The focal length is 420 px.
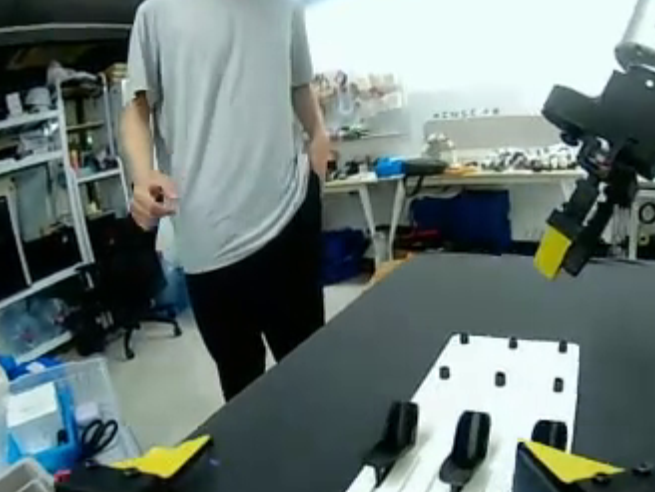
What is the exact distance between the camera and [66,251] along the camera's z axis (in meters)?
2.634

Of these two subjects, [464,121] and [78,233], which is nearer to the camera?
[78,233]

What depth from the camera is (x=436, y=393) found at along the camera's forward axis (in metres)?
0.389

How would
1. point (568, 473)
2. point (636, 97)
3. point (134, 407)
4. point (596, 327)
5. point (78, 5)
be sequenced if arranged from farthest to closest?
point (78, 5) > point (134, 407) > point (596, 327) > point (636, 97) > point (568, 473)

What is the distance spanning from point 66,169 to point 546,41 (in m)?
3.597

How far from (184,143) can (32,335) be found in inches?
99.26

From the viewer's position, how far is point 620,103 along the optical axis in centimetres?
25.7

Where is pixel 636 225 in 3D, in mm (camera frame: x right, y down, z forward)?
(1780, -170, 1981)

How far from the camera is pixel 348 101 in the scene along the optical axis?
351.0cm

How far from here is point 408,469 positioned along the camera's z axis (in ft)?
0.967

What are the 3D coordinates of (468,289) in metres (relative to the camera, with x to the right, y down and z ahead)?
(0.232, 0.069, 0.668)

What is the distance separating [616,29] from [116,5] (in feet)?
13.300

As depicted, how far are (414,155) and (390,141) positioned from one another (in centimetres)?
24.0

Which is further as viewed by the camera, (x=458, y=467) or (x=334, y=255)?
(x=334, y=255)

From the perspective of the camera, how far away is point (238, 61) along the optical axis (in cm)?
81.7

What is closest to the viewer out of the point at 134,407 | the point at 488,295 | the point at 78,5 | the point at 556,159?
the point at 488,295

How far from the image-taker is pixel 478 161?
290.9 cm

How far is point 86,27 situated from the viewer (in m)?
2.950

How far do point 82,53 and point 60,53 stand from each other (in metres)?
0.244

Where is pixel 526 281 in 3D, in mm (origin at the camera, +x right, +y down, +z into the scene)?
(334, 55, 655)

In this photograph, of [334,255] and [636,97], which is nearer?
[636,97]

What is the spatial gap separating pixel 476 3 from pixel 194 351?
10.599 feet

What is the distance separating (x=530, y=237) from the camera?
9.768ft
